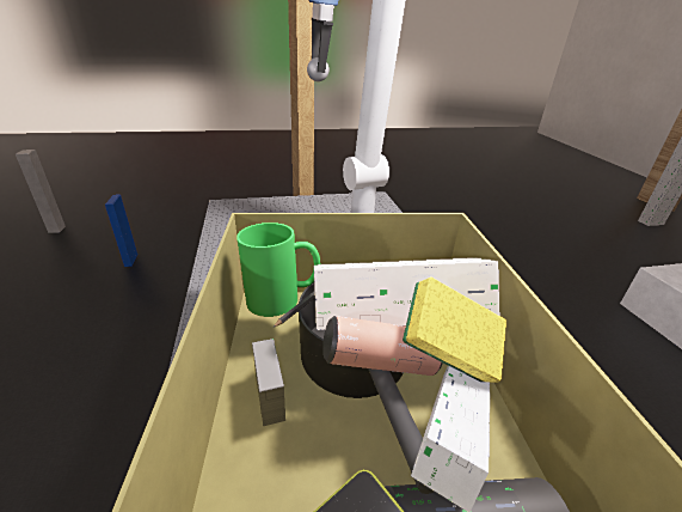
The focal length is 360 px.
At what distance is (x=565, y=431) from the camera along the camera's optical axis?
1.282 ft

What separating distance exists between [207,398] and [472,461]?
0.304 meters

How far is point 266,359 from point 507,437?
0.319m

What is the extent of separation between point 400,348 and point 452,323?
2.49 inches

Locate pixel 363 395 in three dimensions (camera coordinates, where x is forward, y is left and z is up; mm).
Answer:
(498, -31, -191)

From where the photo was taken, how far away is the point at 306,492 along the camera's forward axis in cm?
39.8

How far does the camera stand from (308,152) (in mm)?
1502

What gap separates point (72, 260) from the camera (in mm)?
1917

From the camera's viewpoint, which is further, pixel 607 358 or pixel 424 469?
pixel 607 358

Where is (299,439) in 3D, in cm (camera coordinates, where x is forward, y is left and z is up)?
(44.7, 5.2, -22.6)

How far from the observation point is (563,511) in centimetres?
32.8

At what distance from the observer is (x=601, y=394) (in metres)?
0.342

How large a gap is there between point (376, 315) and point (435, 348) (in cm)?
9.7

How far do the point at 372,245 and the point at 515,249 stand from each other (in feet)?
6.167

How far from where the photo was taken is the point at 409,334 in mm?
372

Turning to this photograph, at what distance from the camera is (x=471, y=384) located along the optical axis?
0.393m

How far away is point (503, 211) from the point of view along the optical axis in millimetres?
2710

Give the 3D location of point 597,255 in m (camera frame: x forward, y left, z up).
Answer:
(2.212, -1.558, 0.005)

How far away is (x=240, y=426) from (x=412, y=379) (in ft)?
0.806
